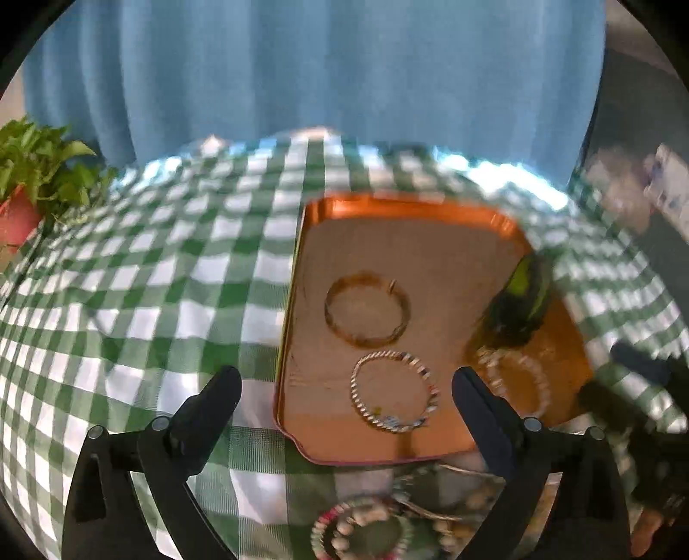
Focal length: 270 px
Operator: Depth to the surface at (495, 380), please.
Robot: 15.9cm
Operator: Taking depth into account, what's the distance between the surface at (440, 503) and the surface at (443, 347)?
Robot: 10.9cm
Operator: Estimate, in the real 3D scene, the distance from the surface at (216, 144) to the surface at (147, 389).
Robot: 44.7cm
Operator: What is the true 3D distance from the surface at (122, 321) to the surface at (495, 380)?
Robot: 30.6cm
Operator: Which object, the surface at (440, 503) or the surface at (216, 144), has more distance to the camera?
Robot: the surface at (216, 144)
